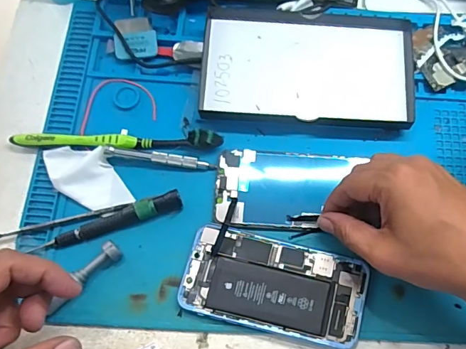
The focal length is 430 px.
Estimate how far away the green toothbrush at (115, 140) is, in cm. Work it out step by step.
Opposite edges: (8, 138), (222, 138)
True size parallel to the image plane ≈ 19.0 cm
Size in the image = 222 - 8 = 214 px
Distance = focal length × true size / size in the image = 430 × 19.0 / 214 = 38.2 cm
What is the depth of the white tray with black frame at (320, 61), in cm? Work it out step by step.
Opposite edges: (201, 59), (413, 74)
True size parallel to the image plane ≈ 20.0 cm
Size in the image = √((413 - 201)² + (74 - 59)²) = 213 px
Distance = focal length × true size / size in the image = 430 × 20.0 / 213 = 40.4 cm
